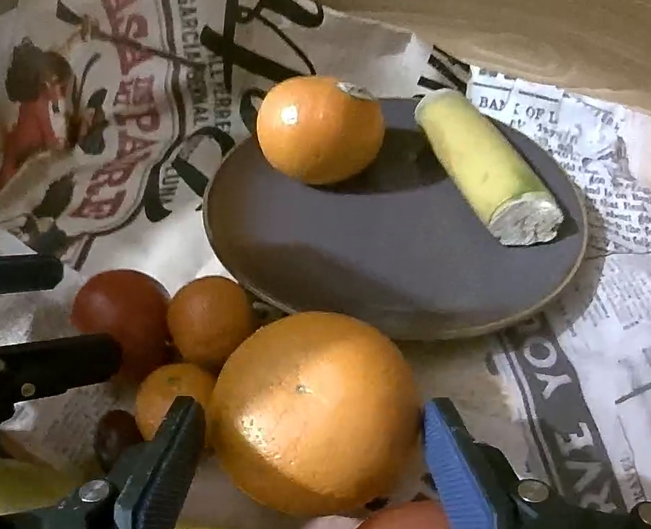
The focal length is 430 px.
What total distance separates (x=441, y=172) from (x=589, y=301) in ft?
0.36

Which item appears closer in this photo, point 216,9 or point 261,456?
point 261,456

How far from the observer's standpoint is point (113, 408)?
0.16m

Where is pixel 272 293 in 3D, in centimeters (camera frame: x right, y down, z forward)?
(-2.1, 1.1, 16.9)

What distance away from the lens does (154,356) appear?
153 mm

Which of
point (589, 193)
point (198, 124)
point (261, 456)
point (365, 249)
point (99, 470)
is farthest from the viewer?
point (198, 124)

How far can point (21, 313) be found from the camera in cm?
19.4

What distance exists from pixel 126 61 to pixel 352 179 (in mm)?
204

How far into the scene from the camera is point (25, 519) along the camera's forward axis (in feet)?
0.19

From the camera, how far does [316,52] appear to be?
0.921 feet

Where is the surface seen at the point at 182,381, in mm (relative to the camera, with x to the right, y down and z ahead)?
(-49, 39, 136)

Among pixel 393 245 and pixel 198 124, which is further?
pixel 198 124

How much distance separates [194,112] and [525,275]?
0.846 feet

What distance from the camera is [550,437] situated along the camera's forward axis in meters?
0.13

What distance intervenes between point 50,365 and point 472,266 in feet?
0.57

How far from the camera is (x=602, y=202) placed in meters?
0.23

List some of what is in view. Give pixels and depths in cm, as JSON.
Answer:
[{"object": "dark plate", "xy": [365, 266], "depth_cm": 19.3}, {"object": "red apple", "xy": [121, 311], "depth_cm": 14.9}]

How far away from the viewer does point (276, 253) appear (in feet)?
0.65
